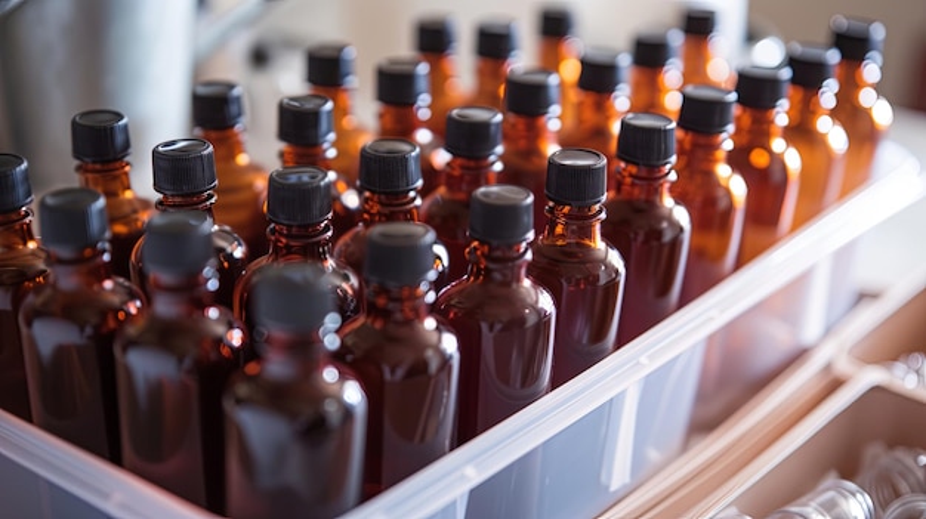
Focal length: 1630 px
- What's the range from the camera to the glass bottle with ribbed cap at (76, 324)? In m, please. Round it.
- Approximately 0.50 metres.
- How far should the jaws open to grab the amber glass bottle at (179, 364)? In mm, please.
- Approximately 37 millimetres.
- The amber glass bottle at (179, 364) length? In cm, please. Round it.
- Approximately 9 centimetres.
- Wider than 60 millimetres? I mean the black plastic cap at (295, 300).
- Nope.
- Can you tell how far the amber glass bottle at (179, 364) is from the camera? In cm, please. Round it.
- Approximately 48 centimetres.
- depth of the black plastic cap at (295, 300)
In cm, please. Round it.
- Approximately 45 centimetres.
